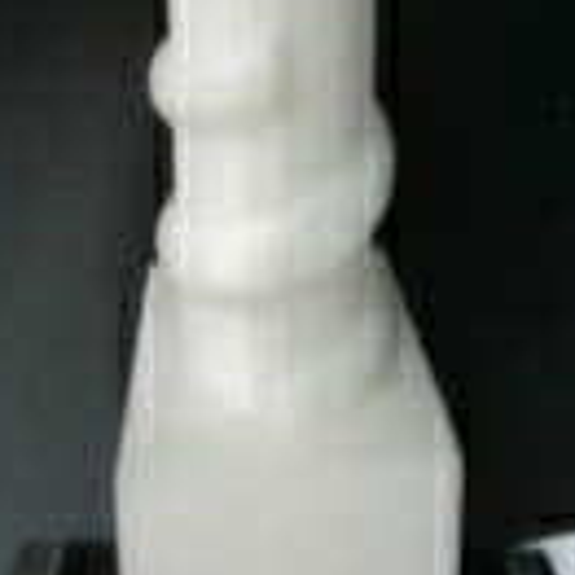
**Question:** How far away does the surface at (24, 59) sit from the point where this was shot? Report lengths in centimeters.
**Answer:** Approximately 8.4 cm.

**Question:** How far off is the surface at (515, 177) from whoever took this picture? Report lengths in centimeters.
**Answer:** Approximately 9.9 cm.

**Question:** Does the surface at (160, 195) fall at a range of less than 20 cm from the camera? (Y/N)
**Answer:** Y.

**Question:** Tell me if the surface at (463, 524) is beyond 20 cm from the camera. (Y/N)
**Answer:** N.

